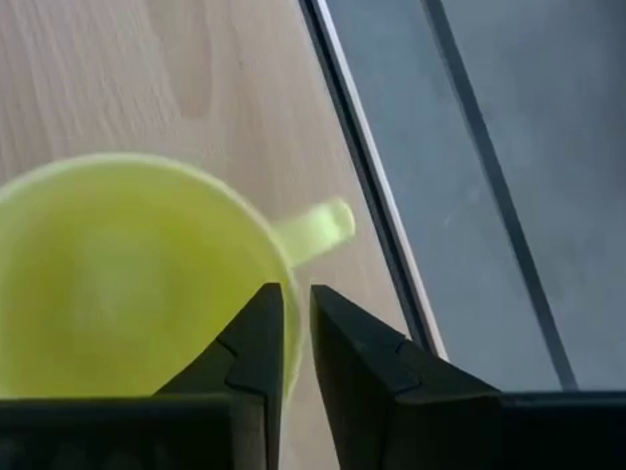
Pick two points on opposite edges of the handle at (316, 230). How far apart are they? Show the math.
Real size ~ 2.4 cm
Opposite edges: (307, 209), (326, 252)
Apparent size = sqrt((326 - 307)**2 + (252 - 209)**2) = 47 px
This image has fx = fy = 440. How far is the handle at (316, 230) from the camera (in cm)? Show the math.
Depth = focal length * real size / apparent size = 440 * 2.4 / 47 = 22.5 cm
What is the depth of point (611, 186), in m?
1.917
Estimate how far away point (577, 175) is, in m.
1.850
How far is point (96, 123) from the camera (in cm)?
18.9
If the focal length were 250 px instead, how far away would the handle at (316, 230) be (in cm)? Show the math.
Depth = focal length * real size / apparent size = 250 * 2.4 / 47 = 12.8 cm
